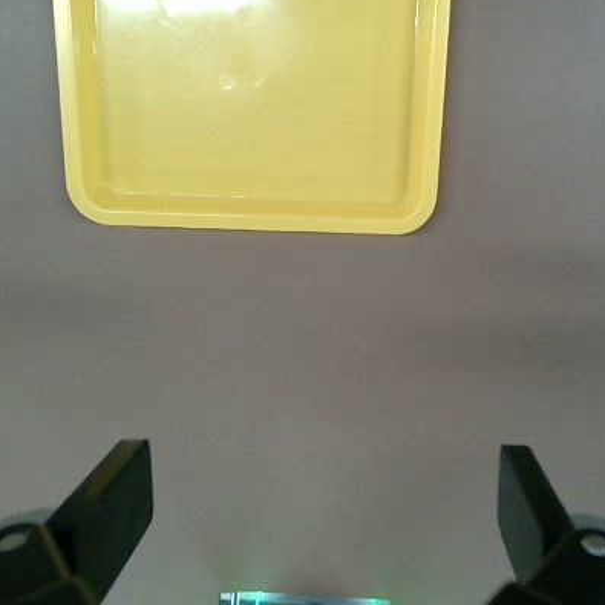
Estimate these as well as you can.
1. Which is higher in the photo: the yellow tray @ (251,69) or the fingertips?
the yellow tray @ (251,69)
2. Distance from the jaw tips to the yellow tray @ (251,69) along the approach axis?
15.7 inches
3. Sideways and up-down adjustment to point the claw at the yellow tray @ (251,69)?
3.7 inches to the left, 6.7 inches up
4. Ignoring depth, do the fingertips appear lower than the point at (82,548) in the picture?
no
